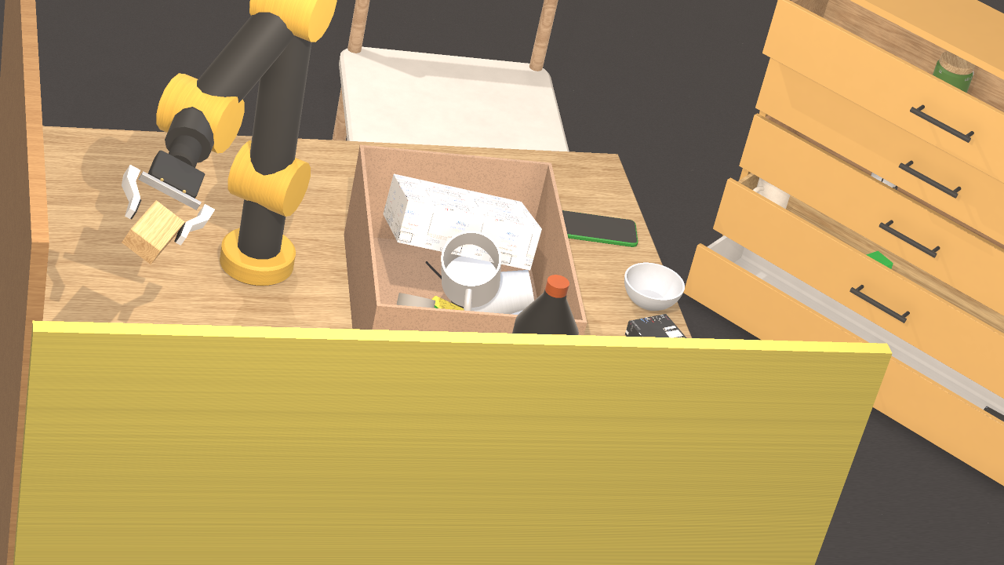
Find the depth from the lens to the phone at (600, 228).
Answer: From the viewpoint of this photo, the phone at (600, 228) is 3.66 m away.
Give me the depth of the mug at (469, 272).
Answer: Measured from the camera, the mug at (469, 272) is 3.31 m away.
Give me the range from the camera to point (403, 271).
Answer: The camera is separated from point (403, 271) by 3.48 m.
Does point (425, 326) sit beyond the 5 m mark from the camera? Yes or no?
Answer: no
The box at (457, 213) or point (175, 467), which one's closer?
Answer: Comparing point (175, 467) and the box at (457, 213), the smaller distance from the camera belongs to point (175, 467).
